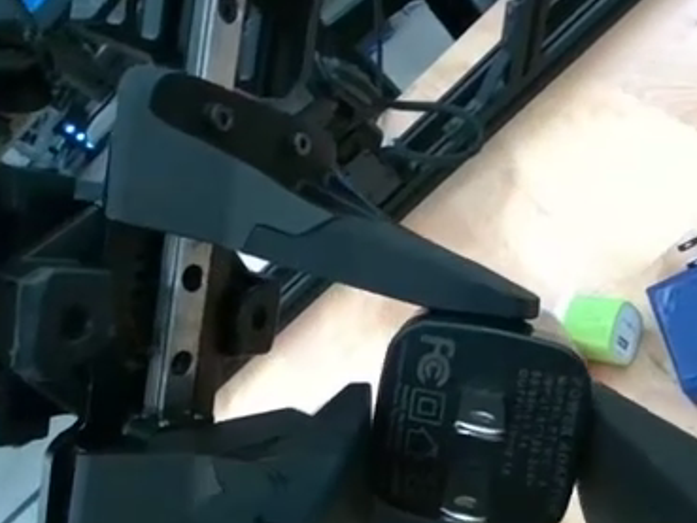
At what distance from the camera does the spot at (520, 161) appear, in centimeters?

Depth: 44.5 centimeters.

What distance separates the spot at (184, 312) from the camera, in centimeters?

About 14.3 centimeters from the camera.

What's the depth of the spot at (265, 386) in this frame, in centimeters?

Depth: 50.8 centimeters.

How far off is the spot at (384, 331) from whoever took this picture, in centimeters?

Its depth is about 44.0 centimeters.

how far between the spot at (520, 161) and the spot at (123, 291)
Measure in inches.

I'd say 14.3 inches.

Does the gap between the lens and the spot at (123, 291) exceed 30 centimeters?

nope

